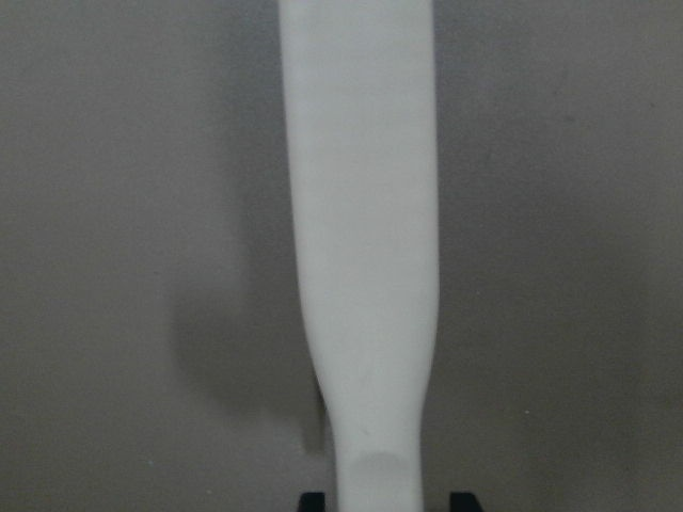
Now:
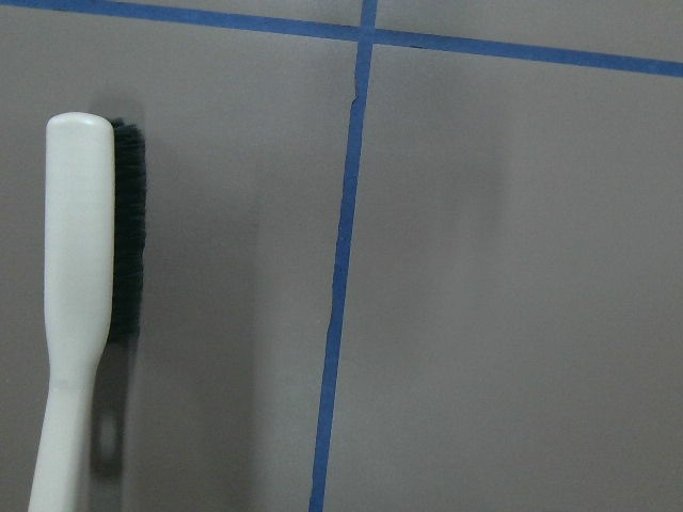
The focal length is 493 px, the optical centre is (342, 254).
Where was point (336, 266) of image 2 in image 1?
out of view
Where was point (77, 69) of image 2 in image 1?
out of view
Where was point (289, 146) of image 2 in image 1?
out of view
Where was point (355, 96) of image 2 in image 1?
out of view
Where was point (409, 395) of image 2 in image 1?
out of view
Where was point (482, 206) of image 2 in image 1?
out of view
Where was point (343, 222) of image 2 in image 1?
out of view
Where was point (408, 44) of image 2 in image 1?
out of view
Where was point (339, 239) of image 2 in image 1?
out of view
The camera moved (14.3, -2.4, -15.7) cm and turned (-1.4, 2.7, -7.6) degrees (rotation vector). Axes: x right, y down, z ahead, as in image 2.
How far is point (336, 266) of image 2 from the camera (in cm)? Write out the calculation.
Match in image 1: out of view, so can't triangulate
Estimated depth ≈ 34.8 cm
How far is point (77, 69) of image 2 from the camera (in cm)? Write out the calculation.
Match in image 1: out of view, so can't triangulate
Estimated depth ≈ 34.0 cm
